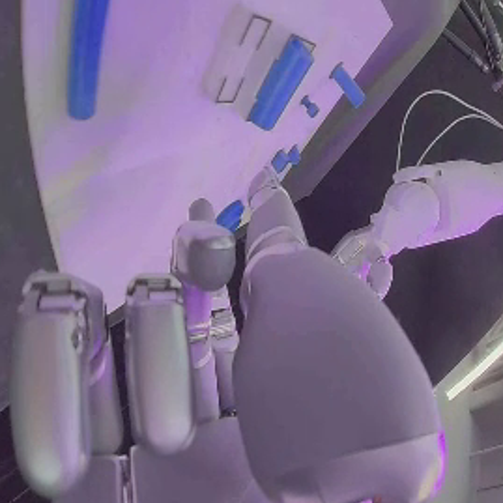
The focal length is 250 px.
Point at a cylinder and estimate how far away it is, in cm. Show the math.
Location: (283, 79)
Edge pixels: (255, 125), (305, 42)
Span in the image = sqrt((305 - 255)^2 + (125 - 42)^2) = 97 px
Actual span ≈ 6.6 cm
Depth = focal length * actual span / span in the image = 250 * 6.6 / 97 = 17.0 cm
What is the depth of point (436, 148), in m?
0.596
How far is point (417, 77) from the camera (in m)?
0.551
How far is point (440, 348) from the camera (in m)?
0.971
